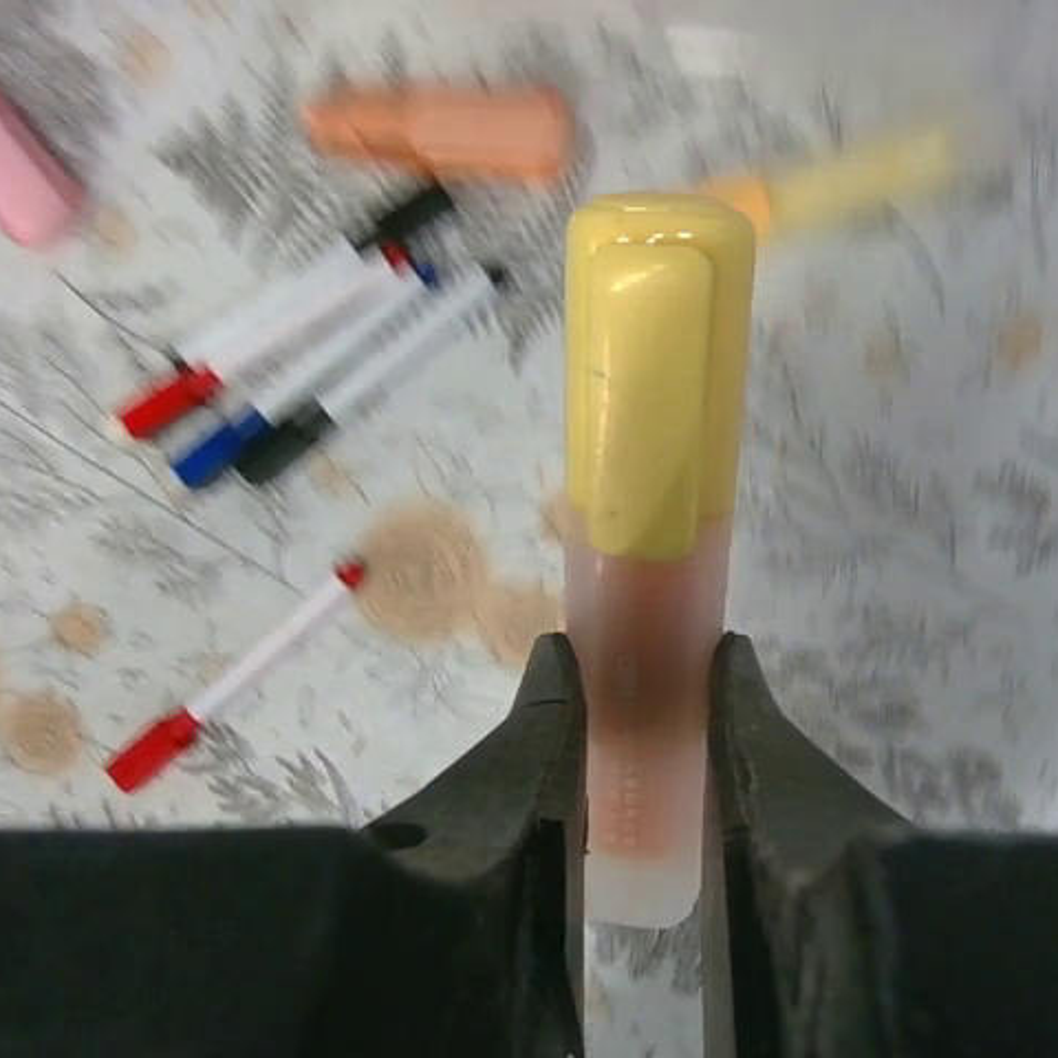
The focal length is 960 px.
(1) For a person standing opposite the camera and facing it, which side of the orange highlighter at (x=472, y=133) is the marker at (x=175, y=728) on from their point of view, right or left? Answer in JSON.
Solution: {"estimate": "right"}
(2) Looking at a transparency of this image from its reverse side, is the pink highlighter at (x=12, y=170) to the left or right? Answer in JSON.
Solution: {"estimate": "right"}
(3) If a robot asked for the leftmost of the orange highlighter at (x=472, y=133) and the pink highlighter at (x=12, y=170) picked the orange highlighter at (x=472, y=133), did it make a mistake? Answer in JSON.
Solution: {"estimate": "yes"}
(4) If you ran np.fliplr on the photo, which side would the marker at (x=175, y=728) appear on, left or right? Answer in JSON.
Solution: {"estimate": "right"}
